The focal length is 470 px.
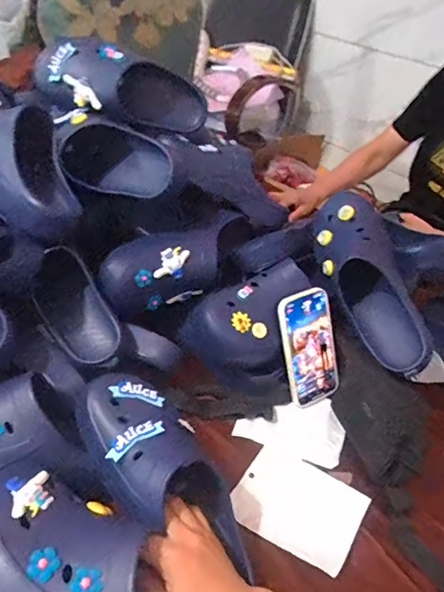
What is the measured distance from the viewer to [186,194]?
733mm

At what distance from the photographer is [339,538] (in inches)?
21.38

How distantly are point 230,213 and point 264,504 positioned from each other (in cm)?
43.8

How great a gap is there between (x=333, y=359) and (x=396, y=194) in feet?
4.662

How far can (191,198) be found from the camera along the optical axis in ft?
2.417

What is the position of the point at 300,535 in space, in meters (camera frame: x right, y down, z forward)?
(0.092, 0.280, 0.545)

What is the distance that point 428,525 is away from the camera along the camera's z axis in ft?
1.873

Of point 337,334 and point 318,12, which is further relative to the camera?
point 318,12

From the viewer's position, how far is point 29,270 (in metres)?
0.591

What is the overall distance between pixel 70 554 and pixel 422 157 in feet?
3.645

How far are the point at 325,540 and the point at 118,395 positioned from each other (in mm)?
293

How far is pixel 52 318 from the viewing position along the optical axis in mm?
608

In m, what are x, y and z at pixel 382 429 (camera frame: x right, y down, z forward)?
(0.213, 0.178, 0.623)

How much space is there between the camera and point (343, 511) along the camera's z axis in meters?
0.571

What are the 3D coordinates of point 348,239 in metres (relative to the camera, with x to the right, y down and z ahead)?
(0.192, -0.086, 0.709)

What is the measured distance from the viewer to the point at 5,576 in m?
0.385

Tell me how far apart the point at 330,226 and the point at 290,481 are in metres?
0.391

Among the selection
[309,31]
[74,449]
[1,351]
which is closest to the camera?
[74,449]

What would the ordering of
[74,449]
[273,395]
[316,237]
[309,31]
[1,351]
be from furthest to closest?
[309,31] → [316,237] → [273,395] → [1,351] → [74,449]

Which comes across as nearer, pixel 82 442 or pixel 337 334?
pixel 82 442

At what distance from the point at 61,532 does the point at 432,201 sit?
1114 millimetres

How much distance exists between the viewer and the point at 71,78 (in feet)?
2.237

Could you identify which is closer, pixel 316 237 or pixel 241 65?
pixel 316 237
